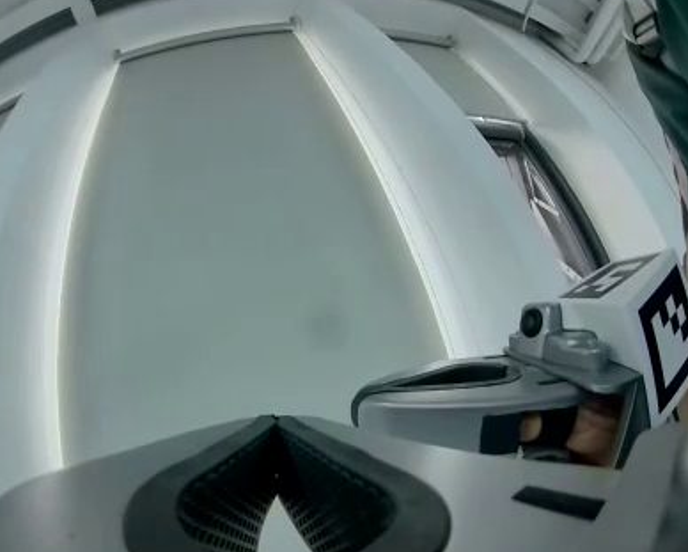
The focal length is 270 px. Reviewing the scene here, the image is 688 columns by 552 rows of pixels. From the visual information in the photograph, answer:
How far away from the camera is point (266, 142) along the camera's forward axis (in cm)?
62.3

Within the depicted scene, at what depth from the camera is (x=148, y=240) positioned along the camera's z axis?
1.508 feet

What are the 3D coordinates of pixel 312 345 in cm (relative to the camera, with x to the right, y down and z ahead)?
(-5.1, 12.0, 45.5)

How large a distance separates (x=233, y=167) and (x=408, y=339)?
53.5cm

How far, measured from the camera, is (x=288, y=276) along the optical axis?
1.623 ft

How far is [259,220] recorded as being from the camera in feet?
1.736

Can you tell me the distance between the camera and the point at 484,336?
435 mm

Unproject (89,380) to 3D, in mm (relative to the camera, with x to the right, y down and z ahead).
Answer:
(-458, 198, 329)

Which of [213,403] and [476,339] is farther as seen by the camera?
[476,339]

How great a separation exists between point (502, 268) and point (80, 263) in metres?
0.799

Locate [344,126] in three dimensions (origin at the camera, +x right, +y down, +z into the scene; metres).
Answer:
(0.017, -0.408, 0.700)

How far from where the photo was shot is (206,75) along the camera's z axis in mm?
721

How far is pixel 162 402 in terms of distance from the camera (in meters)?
0.357

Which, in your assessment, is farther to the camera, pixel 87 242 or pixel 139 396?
pixel 87 242

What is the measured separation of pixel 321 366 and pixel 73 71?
1.137m

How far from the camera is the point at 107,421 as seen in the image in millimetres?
314

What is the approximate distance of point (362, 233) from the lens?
0.568m

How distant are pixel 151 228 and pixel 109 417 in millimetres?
399

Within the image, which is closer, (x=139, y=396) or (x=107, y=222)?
(x=139, y=396)

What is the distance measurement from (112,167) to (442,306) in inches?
33.78

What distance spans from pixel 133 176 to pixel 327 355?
628mm
